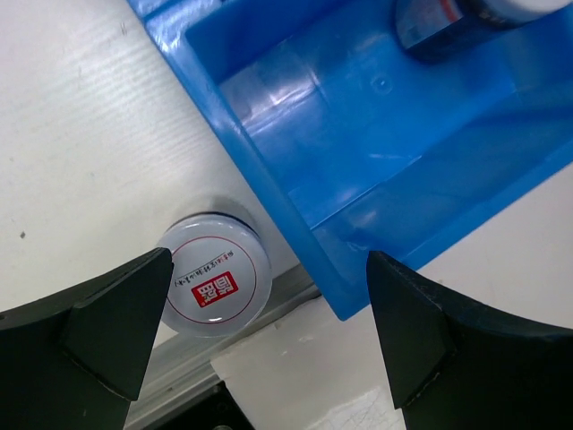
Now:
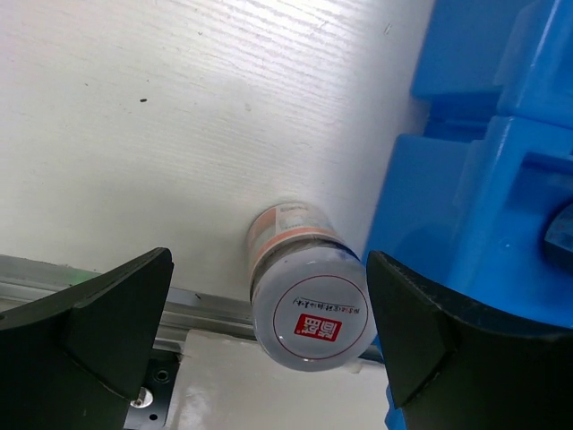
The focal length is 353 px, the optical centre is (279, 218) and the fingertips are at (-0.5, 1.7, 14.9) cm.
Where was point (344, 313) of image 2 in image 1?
[222, 262]
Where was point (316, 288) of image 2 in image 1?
[181, 262]
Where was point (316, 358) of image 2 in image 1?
[238, 313]
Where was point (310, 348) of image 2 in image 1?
[226, 309]
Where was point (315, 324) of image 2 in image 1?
[210, 288]
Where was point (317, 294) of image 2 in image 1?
[187, 266]
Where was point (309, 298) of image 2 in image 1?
[184, 274]
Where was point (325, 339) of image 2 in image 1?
[229, 293]
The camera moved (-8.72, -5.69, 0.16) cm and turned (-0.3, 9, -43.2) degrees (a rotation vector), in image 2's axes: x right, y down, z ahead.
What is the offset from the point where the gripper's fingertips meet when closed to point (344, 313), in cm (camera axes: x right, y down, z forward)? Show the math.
Match in image 1: (222, 262)
Lens distortion: small
Corrected for the turn = (222, 262) rotated by (0.3, -9, 43.2) degrees = (153, 188)
Disparity in x = 153 - 344 = -191 px
Pixels from centre = 153 - 279 = -126 px
Depth = (focal length * move right - pixels from centre * move ahead) / disparity = (353 * (-8.72) - (-126) * 0.16) / (-191) = (-3078.16 - (-20.16)) / (-191) = -3058 / (-191) = 16.0 cm
Right of the camera = (x - centre x) * depth / focal length = (344 - 279) * 16.0 / 353 = 2.9 cm
Down from the camera = (y - centre y) * depth / focal length = (313 - 218) * 16.0 / 353 = 4.3 cm
From the fingertips = (right, down, depth) - fingertips = (2.9, 4.3, 16.0) - (-0.5, 1.7, 14.9) = (3.4, 2.6, 1.1) cm
If I closed now, would that point be between the fingertips? no
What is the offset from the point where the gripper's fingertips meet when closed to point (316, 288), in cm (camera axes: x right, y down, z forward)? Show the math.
Match in image 1: (181, 262)
Lens distortion: small
Corrected for the turn = (181, 262) rotated by (0.3, -9, 43.2) degrees = (120, 158)
Disparity in x = 120 - 316 = -196 px
Pixels from centre = 120 - 279 = -159 px
Depth = (focal length * move right - pixels from centre * move ahead) / disparity = (353 * (-8.72) - (-159) * 0.16) / (-196) = (-3078.16 - (-25.44)) / (-196) = -3052.72 / (-196) = 15.6 cm
Right of the camera = (x - centre x) * depth / focal length = (316 - 279) * 15.6 / 353 = 1.6 cm
Down from the camera = (y - centre y) * depth / focal length = (288 - 218) * 15.6 / 353 = 3.1 cm
From the fingertips = (right, down, depth) - fingertips = (1.6, 3.1, 15.6) - (-0.5, 1.7, 14.9) = (2.1, 1.4, 0.7) cm
If I closed now, would that point be between the fingertips? maybe
